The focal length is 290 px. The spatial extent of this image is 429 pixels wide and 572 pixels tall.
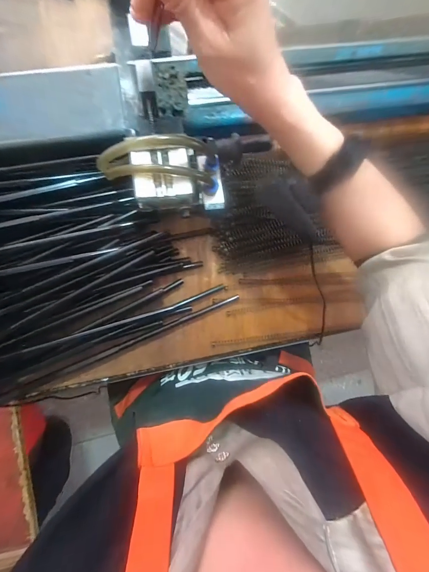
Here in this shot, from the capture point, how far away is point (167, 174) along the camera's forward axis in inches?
10.14

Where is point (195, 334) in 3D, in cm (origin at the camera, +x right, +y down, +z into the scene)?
(-2.8, 7.2, 42.2)

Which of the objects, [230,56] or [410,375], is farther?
[410,375]

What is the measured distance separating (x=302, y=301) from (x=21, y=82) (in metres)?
0.440

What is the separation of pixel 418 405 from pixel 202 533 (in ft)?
0.522

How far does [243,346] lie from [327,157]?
0.929ft

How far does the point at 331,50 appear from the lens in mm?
346

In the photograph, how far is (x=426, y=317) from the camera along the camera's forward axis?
0.748ft

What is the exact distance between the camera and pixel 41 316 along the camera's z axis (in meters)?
0.368

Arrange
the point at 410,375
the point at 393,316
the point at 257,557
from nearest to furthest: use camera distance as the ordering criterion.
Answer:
1. the point at 257,557
2. the point at 410,375
3. the point at 393,316

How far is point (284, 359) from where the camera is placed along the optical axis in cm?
57.1

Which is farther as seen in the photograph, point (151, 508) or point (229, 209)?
point (229, 209)

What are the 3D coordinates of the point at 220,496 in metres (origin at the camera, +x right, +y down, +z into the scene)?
(0.004, 0.134, 0.182)

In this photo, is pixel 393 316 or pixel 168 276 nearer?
pixel 393 316

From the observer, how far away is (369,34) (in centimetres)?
42.0

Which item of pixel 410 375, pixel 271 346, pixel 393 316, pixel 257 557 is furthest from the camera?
pixel 271 346

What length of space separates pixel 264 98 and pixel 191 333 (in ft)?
0.992

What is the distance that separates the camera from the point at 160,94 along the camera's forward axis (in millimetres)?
322

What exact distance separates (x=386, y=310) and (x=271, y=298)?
192 millimetres

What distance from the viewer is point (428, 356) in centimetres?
21.0

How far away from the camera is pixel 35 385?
15.45 inches

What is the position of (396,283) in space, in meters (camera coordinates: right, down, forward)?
(0.162, -0.002, 0.255)

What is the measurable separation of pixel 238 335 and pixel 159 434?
20.7cm
